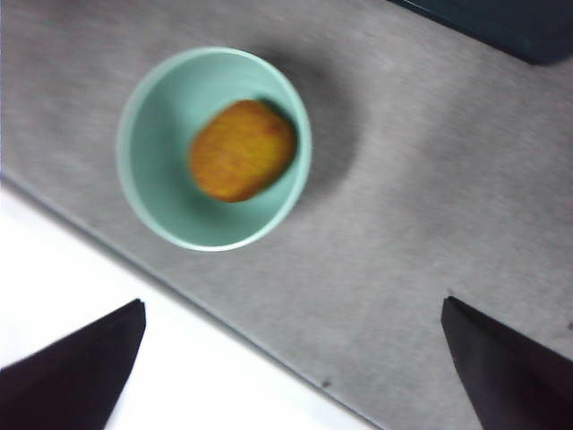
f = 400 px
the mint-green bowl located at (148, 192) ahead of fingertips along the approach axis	0.14 metres
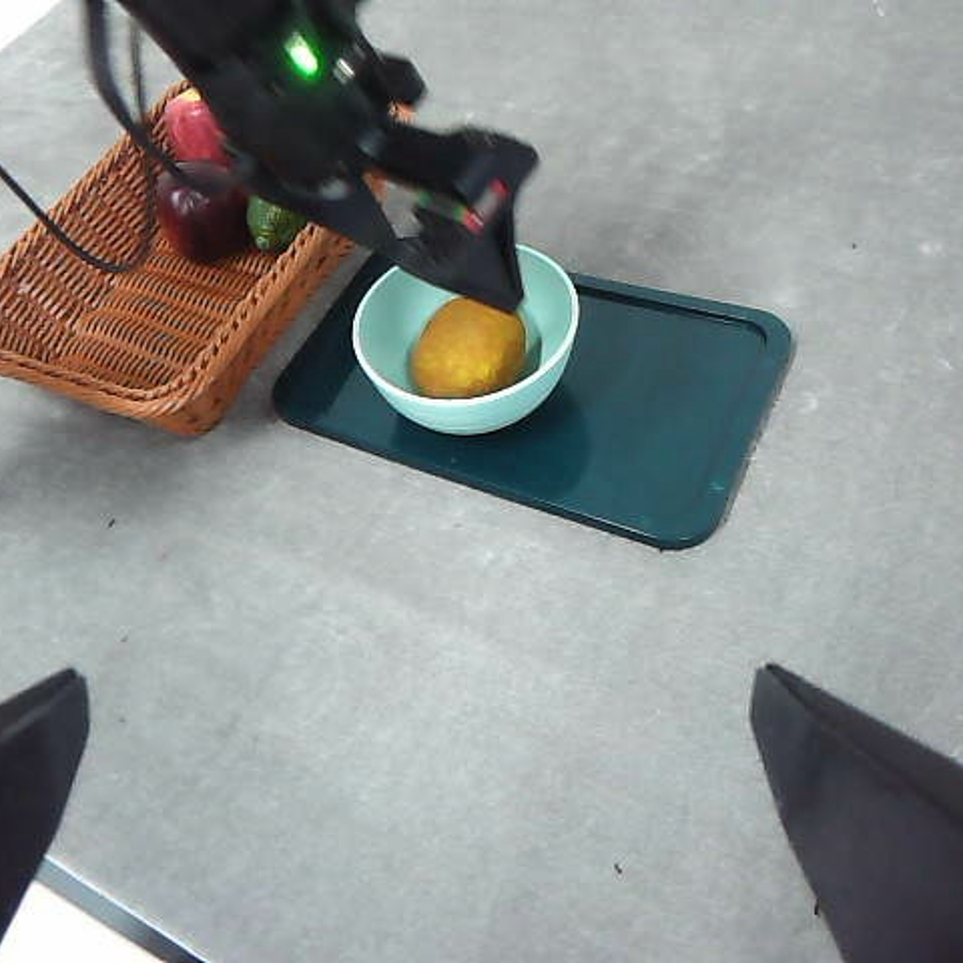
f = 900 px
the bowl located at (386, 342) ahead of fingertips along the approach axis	0.38 metres
